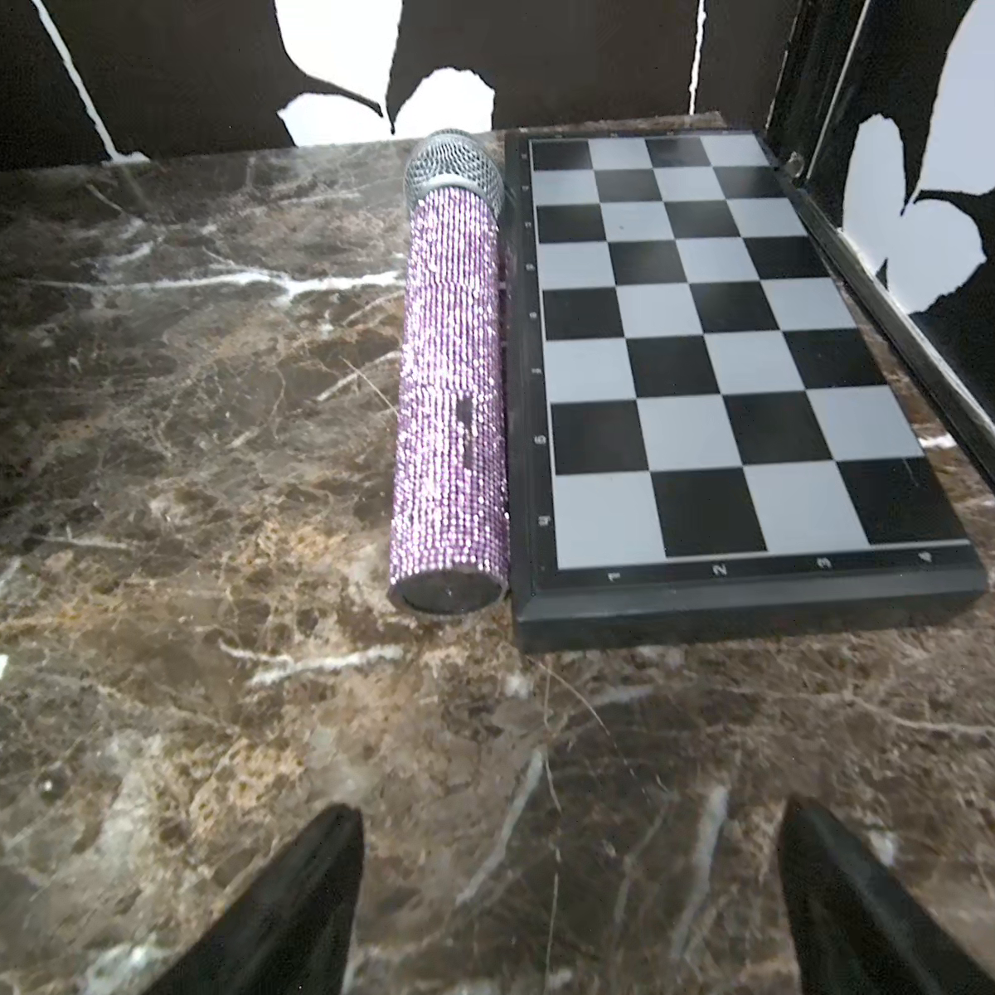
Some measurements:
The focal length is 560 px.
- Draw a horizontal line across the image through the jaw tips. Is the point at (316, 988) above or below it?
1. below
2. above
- 1.
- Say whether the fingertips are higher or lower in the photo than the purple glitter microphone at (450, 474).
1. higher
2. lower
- 2.
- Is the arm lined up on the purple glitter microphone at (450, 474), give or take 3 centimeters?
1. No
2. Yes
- 1.
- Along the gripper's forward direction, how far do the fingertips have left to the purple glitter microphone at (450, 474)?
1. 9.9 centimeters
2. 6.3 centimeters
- 1.
